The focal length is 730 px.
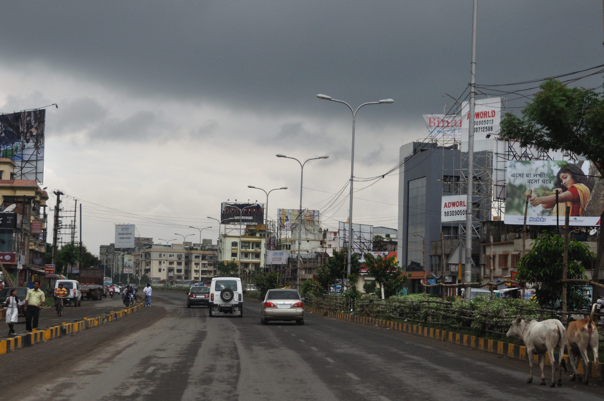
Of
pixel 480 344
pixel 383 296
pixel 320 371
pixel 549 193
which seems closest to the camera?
pixel 320 371

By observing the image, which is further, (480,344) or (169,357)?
(480,344)

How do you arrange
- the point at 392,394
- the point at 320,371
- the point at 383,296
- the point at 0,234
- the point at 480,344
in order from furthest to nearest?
the point at 0,234 → the point at 383,296 → the point at 480,344 → the point at 320,371 → the point at 392,394

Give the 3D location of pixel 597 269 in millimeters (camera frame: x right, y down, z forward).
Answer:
(7444, 1735, 18647)

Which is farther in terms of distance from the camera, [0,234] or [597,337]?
[0,234]

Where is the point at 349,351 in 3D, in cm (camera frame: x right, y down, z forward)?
(125, 401, 1931)

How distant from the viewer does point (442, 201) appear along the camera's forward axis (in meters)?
63.6

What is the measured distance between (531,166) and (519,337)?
46247 mm

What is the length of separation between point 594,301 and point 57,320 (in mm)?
23800

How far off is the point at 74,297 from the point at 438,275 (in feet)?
127

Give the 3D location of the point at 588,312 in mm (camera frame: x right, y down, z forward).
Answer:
(7052, 2763, 18224)

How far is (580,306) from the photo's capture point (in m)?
19.7

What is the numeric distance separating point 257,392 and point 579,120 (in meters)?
12.2

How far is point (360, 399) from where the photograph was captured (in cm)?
1068

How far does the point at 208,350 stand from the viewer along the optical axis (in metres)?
18.6

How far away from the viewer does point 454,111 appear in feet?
243

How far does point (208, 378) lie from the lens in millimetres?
12818

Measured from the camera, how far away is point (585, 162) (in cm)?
6084

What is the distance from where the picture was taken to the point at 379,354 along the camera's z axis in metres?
18.6

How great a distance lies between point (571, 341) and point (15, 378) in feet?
32.5

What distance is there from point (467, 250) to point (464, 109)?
5442cm

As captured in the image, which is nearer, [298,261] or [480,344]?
[480,344]

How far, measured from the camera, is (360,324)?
37.5 meters
